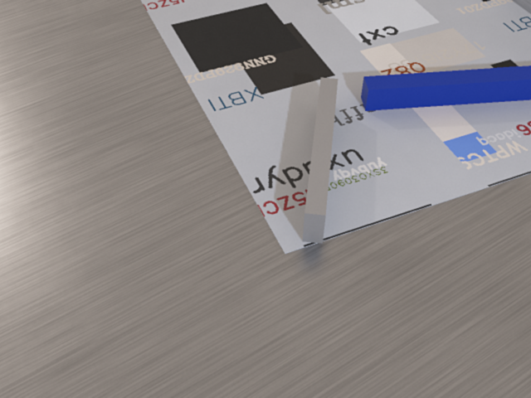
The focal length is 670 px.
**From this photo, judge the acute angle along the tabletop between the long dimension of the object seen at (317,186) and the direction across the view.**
83 degrees

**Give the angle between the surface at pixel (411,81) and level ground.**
0 degrees

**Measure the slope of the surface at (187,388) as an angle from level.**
0 degrees

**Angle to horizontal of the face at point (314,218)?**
88 degrees

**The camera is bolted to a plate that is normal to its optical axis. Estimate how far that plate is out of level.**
43 degrees

